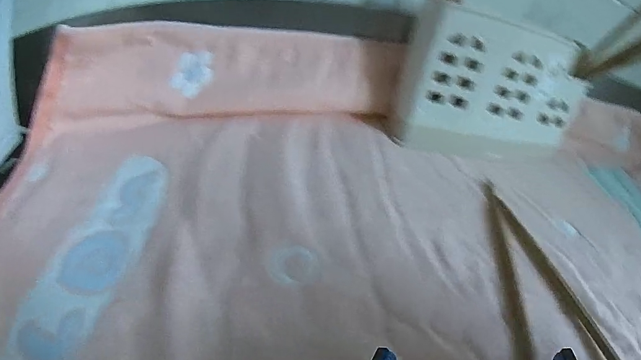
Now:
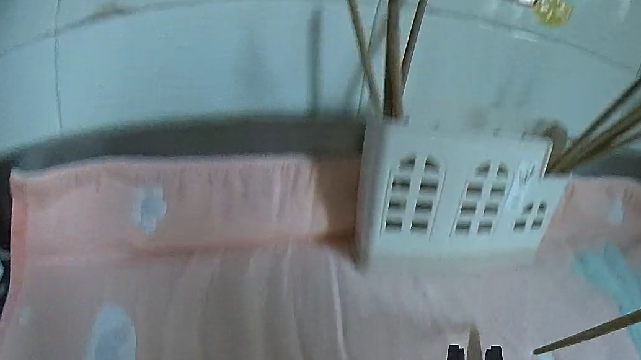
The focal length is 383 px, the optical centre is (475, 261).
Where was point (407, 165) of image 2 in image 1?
[454, 43]
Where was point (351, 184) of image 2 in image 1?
[395, 68]
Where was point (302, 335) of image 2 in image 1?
[345, 179]
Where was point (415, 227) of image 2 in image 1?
[455, 102]
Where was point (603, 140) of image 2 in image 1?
[620, 55]
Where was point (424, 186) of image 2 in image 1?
[466, 65]
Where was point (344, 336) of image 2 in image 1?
[386, 184]
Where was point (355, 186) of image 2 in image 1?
[398, 70]
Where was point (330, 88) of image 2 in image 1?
out of view
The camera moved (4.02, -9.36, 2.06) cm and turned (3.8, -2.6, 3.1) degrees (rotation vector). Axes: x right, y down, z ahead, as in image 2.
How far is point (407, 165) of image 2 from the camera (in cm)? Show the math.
In image 1: (454, 43)
Lens distortion: too large to triangulate
Depth ≈ 27.8 cm
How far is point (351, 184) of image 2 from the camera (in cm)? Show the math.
In image 1: (395, 68)
Lens distortion: too large to triangulate
Depth ≈ 33.0 cm
